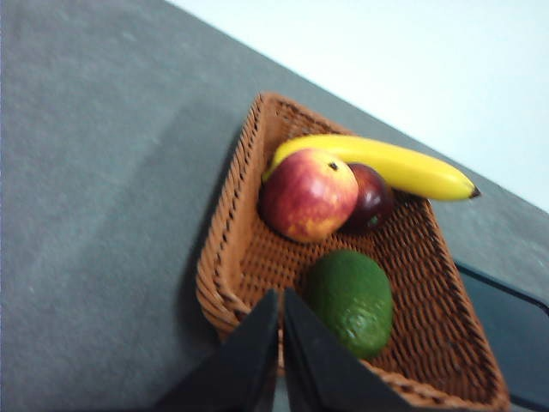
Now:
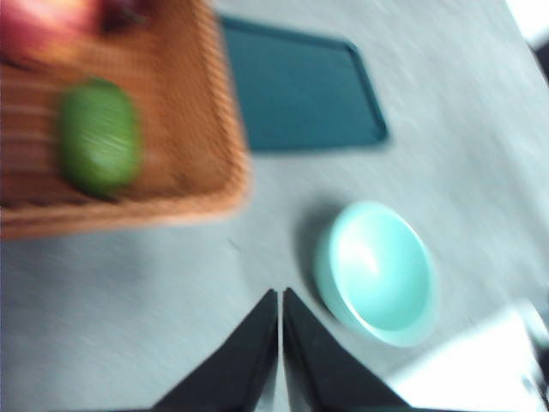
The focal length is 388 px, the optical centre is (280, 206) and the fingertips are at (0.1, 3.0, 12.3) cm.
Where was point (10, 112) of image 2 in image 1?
[267, 266]
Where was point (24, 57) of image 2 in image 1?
[299, 229]
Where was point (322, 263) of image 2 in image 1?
out of view
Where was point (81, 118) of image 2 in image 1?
[341, 275]
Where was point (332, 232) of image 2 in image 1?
out of view
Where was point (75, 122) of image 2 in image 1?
[336, 279]
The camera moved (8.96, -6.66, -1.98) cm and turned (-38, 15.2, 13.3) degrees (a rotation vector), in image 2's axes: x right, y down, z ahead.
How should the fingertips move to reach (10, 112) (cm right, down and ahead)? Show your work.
Match in image 1: (267, 266)
Lens distortion: small
Corrected for the turn = (267, 266) rotated by (38, -15.2, -13.3) degrees = (131, 3)
Parallax in x = 131 − 10 = 121 px
Pixels from centre = 131 − 280 = -149 px
Depth = (focal length × move right − pixels from centre × move ahead) / parallax = (388 × 8.96 − (-149) × (-1.98)) / 121 = (3476.48 − 295.02) / 121 = 3181.46 / 121 = 26.3 cm
Right of the camera = (x − centre x) × depth / focal length = (10 − 280) × 26.3 / 388 = -18.3 cm
Down from the camera = (y − centre y) × depth / focal length = (112 − 206) × 26.3 / 388 = -6.4 cm
From the fingertips = (right, down, depth) − fingertips = (-18.3, -6.4, 26.3) − (0.1, 3.0, 12.3) = (-18.4, -9.4, 14.0) cm
If I closed now, would that point be between the fingertips? no
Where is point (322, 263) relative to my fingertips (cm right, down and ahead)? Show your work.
Match in image 1: out of view, so can't triangulate
Depth by eye ≈ 34.0 cm
Right of the camera = (x − centre x) × depth / focal length = (322 − 280) × 34.0 / 388 = 3.7 cm
Down from the camera = (y − centre y) × depth / focal length = (263 − 206) × 34.0 / 388 = 5.0 cm
From the fingertips = (right, down, depth) − fingertips = (3.7, 5.0, 34.0) − (0.1, 3.0, 12.3) = (3.6, 2.0, 21.7) cm
If I closed now, would that point be between the fingertips? no
